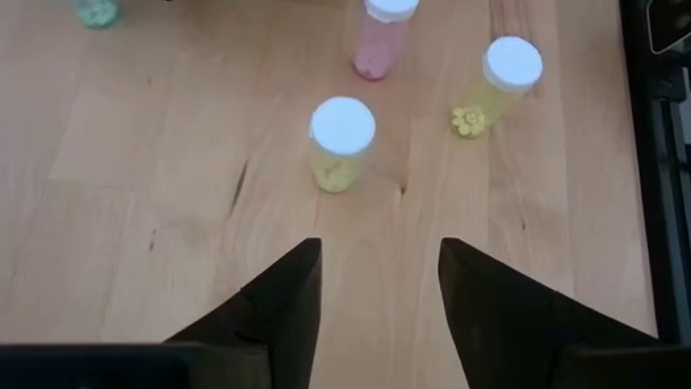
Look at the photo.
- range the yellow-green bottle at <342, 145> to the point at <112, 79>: 150 mm
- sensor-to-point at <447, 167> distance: 242 mm
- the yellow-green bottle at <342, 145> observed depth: 172 mm
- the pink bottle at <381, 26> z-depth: 207 mm
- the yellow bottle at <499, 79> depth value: 191 mm
